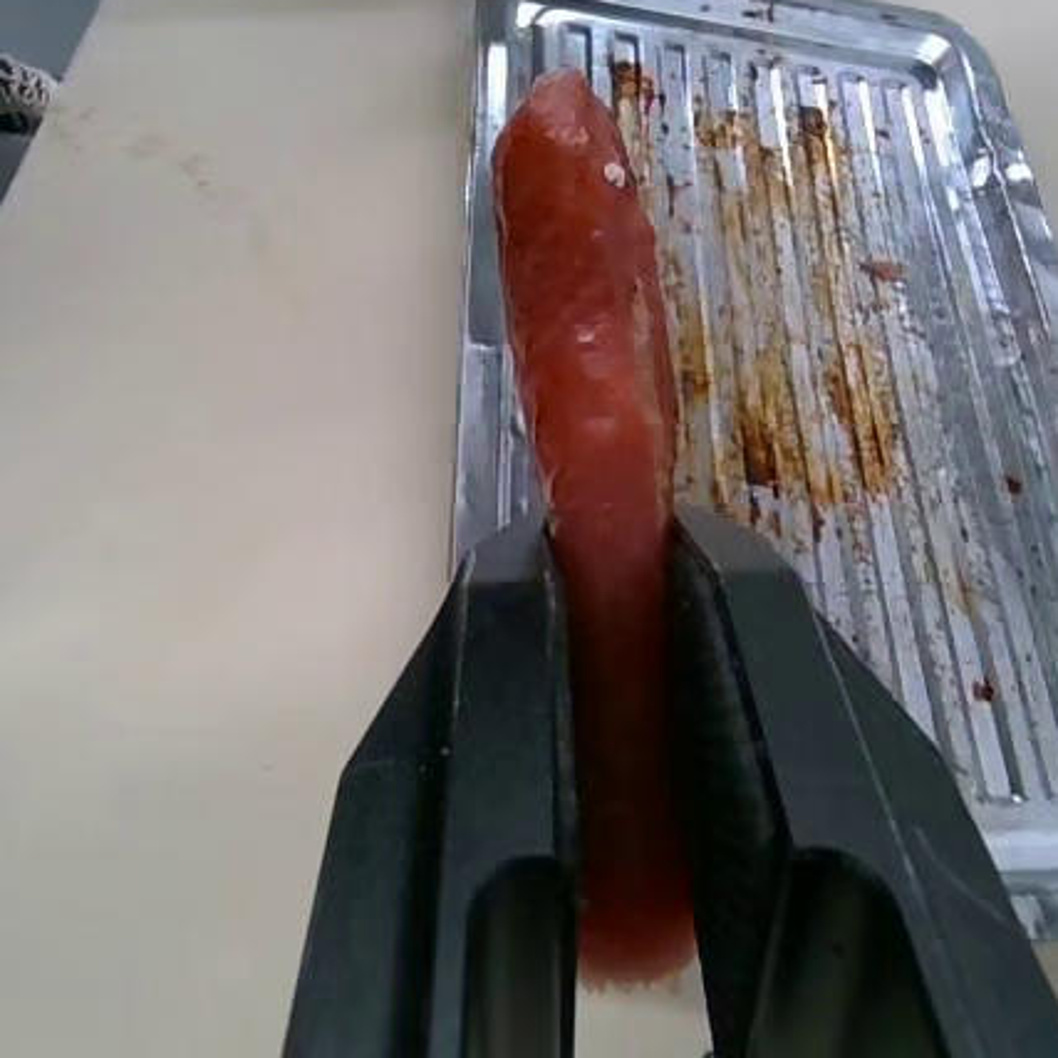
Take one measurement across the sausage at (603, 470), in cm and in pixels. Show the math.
Physical size ≈ 9.0 cm
Edges: (559, 76), (660, 979)
Size in the image = sqrt((660 - 559)^2 + (979 - 76)^2) = 909 px
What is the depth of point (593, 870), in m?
0.08
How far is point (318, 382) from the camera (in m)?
0.19
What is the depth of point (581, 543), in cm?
8.6
